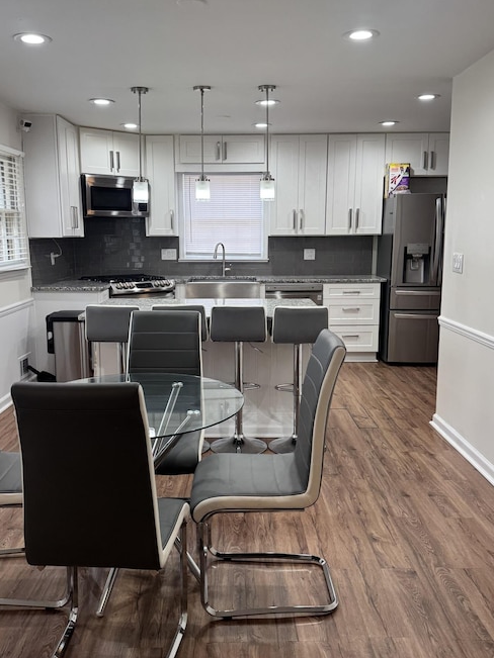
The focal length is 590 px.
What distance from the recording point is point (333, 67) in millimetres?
3628

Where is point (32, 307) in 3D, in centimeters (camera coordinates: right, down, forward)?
(-196, -19, 532)

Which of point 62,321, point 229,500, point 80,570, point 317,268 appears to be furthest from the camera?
point 317,268

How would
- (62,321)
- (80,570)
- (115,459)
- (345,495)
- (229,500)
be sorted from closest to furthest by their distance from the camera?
(115,459) → (229,500) → (80,570) → (345,495) → (62,321)

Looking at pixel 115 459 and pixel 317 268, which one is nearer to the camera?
pixel 115 459

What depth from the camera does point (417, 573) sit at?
247 centimetres

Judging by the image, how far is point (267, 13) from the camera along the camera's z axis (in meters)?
2.72

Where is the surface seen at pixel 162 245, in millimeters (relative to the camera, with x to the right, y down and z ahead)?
(-958, -951, 6616)

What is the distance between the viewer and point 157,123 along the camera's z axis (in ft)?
18.3

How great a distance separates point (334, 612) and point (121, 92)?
3701 mm

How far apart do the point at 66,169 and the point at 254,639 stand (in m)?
4.56

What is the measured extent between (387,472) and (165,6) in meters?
2.75

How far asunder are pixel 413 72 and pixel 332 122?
189 centimetres

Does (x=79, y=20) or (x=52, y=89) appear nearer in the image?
(x=79, y=20)

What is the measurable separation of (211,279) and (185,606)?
4.50m

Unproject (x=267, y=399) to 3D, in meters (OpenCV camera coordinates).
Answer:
(0.14, 0.50, 4.13)

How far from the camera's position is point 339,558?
258 cm

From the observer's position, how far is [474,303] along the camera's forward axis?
366 cm

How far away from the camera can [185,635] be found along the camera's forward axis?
2.07 metres

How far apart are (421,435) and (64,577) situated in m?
2.65

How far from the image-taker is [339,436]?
4.12 meters

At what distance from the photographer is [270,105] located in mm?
4801

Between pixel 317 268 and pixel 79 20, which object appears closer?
pixel 79 20
